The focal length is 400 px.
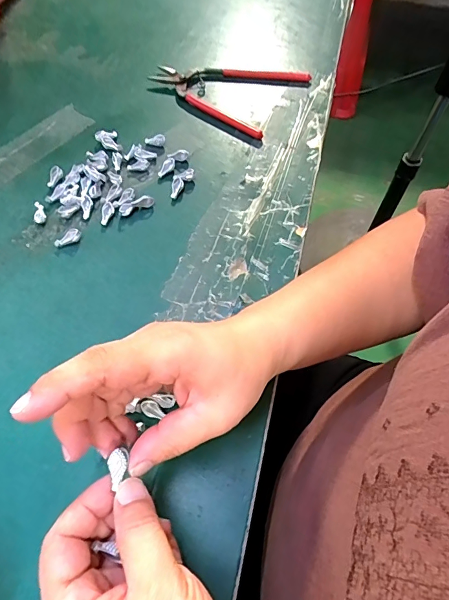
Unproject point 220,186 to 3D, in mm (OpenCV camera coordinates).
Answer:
(-3, -106, 379)

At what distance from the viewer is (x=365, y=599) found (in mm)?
191

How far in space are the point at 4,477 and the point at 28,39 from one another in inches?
19.52

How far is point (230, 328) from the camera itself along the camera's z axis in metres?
0.228

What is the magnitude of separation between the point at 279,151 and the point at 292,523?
1.072ft

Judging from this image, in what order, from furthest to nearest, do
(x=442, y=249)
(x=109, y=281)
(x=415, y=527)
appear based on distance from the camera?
(x=109, y=281)
(x=442, y=249)
(x=415, y=527)

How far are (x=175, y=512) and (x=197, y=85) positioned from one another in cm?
40.8

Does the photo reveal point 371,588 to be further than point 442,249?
No

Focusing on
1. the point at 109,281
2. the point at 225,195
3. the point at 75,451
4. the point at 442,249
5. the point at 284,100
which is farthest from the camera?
the point at 284,100

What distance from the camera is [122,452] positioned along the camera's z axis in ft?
0.697

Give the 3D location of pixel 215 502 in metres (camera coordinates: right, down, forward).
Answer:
(-0.005, 0.127, 0.254)

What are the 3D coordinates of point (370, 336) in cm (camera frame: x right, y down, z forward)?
(10.6, 2.7, 29.5)

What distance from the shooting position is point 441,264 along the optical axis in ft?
0.886

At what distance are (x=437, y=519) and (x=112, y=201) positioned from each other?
1.071 feet

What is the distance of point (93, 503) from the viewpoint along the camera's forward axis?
204 millimetres

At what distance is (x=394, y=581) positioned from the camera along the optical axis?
17.5 centimetres

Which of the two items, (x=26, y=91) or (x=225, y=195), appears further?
(x=26, y=91)

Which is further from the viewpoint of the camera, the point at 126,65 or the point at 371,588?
the point at 126,65

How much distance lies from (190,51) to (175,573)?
0.511 metres

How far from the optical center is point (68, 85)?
1.489ft

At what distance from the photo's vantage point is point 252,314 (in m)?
0.249

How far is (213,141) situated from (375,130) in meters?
1.236

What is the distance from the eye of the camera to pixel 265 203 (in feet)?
1.206
